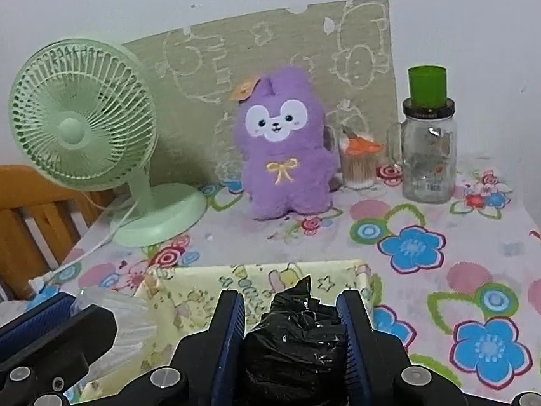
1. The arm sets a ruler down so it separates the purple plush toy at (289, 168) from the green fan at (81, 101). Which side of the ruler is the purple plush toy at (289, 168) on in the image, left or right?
right
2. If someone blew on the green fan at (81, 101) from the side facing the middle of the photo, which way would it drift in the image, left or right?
left
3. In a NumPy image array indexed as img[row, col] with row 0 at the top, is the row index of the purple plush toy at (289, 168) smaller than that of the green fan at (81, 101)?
no
